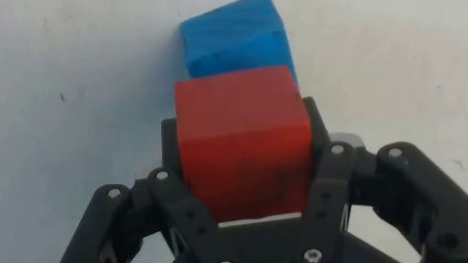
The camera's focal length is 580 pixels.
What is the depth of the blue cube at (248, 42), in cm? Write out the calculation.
Actual size: about 4.9 cm
Endpoints: (184, 56), (286, 34)
Size in the image = sqrt((286 - 184)^2 + (56 - 34)^2) = 104 px
Depth = focal length * actual size / size in the image = 580 * 4.9 / 104 = 27.3 cm
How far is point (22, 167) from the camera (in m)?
0.37
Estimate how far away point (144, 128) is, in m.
0.36
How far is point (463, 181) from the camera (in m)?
0.40
